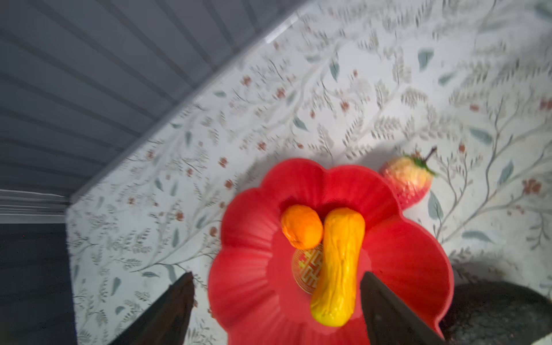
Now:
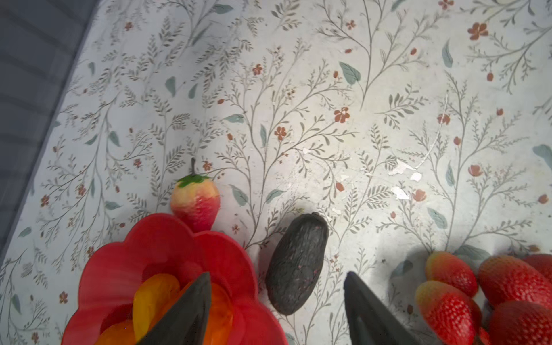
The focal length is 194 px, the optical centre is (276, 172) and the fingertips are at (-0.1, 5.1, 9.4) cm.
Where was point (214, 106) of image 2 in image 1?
[462, 109]
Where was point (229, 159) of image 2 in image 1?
[446, 169]
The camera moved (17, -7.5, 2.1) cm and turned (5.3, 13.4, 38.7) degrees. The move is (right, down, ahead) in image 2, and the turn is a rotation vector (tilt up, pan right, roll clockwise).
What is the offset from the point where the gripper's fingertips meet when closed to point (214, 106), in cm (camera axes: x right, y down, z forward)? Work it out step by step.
Match in image 1: (462, 109)
Lens distortion: small
With the camera's turn undone = (462, 109) rotated by (-5.3, -13.4, -38.7) degrees = (330, 63)
Shift in x = 330 - 214 = 116 px
Pixels from centre = 330 - 276 = 54 px
Depth = (focal length * move right - pixels from centre * move ahead) / shift = (194 * 17 - 54 * 2.1) / 116 = (3298 - 113.4) / 116 = 3184.6 / 116 = 27.5 cm
Right of the camera ≈ -8.8 cm
Down from the camera ≈ -8.7 cm
From the fingertips = (right, down, depth) - fingertips = (-8.8, -8.7, 27.5) - (-0.1, 5.1, 9.4) = (-8.7, -13.8, 18.1) cm
Between the fingers? no
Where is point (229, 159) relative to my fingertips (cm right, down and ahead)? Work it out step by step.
Match in image 1: (446, 169)
Lens distortion: small
With the camera's turn undone = (446, 169) rotated by (-5.3, -13.4, -38.7) degrees = (353, 109)
Shift in x = 353 - 229 = 124 px
Pixels from centre = 353 - 276 = 77 px
Depth = (focal length * move right - pixels from centre * move ahead) / shift = (194 * 17 - 77 * 2.1) / 124 = (3298 - 161.7) / 124 = 3136.3 / 124 = 25.3 cm
Right of the camera ≈ -6.1 cm
Down from the camera ≈ -1.5 cm
From the fingertips = (right, down, depth) - fingertips = (-6.1, -1.5, 25.3) - (-0.1, 5.1, 9.4) = (-6.0, -6.6, 15.9) cm
Between the fingers? no
